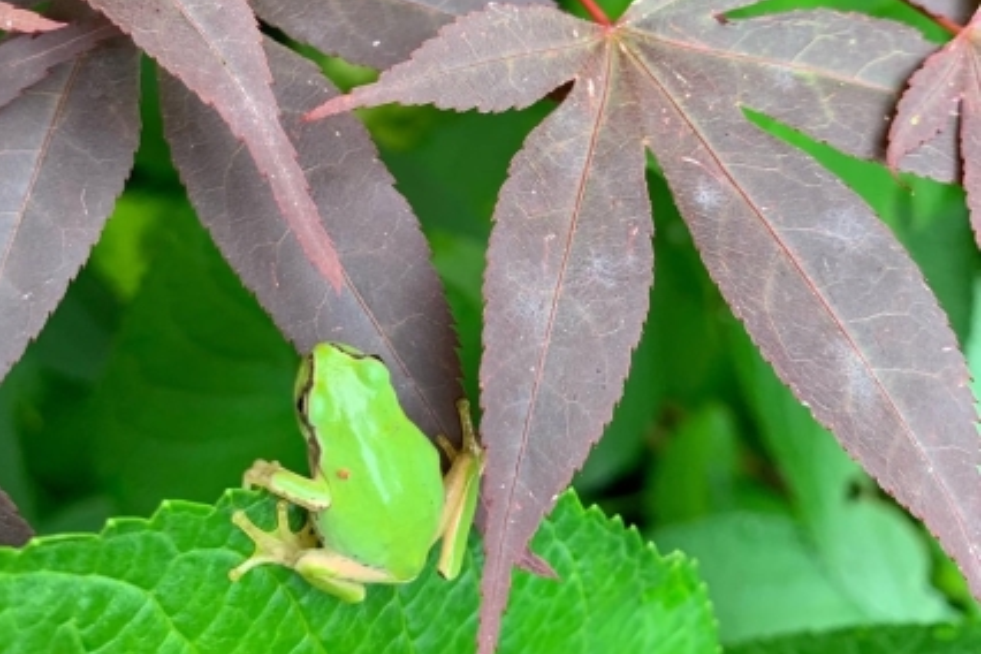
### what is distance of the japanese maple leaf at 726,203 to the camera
Approx. 23 cm

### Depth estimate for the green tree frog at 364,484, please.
Approx. 24 cm

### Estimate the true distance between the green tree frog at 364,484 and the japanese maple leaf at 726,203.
Approx. 6 cm

